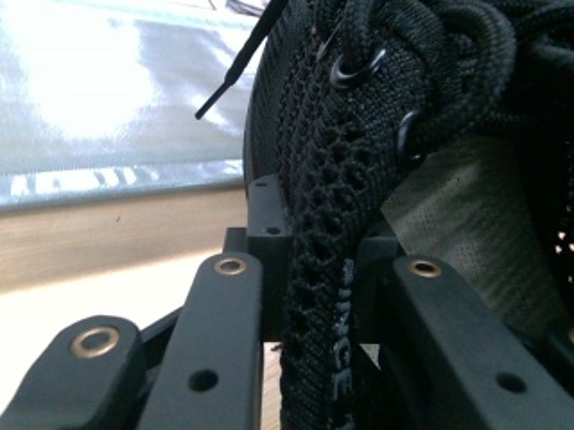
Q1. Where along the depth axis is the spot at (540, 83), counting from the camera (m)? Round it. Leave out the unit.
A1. 0.08

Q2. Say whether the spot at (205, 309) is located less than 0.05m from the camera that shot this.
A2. no

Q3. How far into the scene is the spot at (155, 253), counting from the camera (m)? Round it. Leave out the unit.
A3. 0.26

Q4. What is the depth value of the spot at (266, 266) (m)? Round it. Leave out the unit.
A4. 0.09

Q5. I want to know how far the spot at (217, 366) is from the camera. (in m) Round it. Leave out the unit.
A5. 0.05

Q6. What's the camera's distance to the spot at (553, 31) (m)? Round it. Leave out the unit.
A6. 0.08

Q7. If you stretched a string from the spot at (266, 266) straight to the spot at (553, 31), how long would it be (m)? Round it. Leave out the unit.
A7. 0.08

